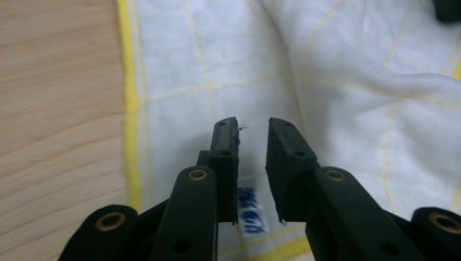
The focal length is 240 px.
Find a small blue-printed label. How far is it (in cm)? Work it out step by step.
Pixel: (254, 225)
Endpoints: (242, 187), (256, 233)
Size in the image = sqrt((256 - 242)^2 + (233 - 187)^2) = 48 px
Actual size: about 2.2 cm
Distance from the camera = focal length * actual size / size in the image = 240 * 2.2 / 48 = 11.0 cm
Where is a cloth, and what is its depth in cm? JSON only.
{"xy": [270, 47], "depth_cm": 15.9}
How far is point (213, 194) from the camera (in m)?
0.063
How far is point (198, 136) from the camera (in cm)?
12.8
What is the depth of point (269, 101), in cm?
14.0
